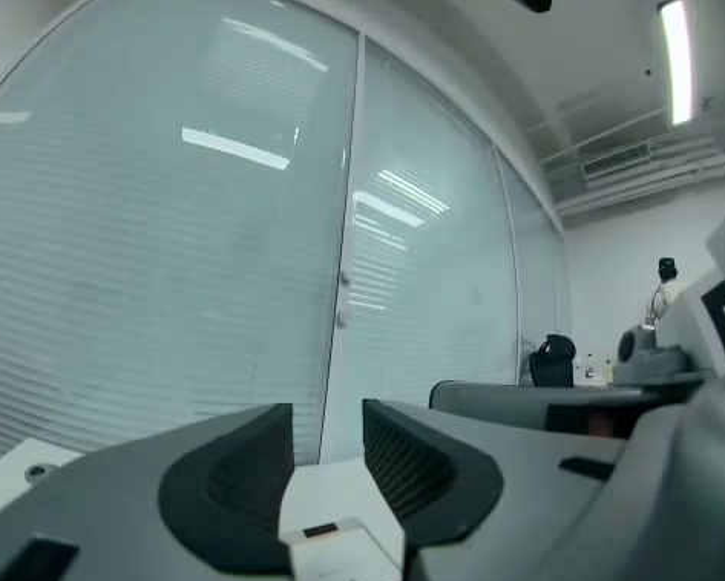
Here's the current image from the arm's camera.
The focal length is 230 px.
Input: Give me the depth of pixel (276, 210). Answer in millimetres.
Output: 472 millimetres.
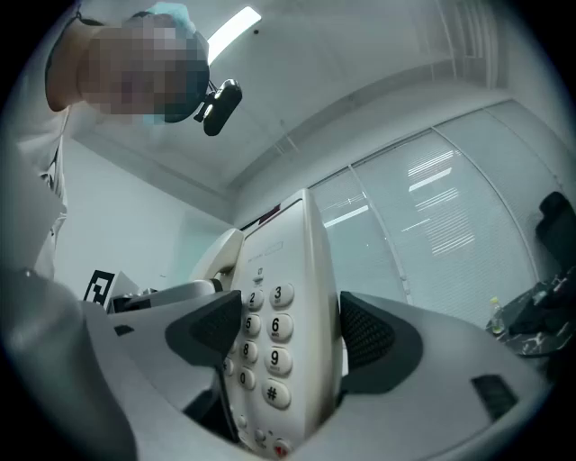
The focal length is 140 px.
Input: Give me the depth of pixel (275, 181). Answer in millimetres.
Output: 2094 millimetres.
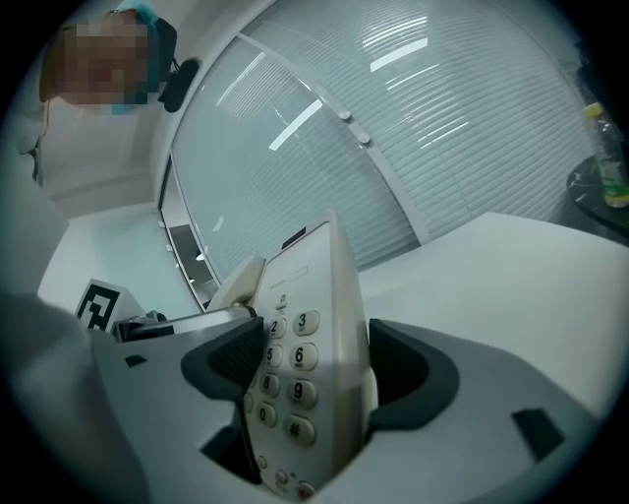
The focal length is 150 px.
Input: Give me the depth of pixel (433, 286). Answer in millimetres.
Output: 213 millimetres.
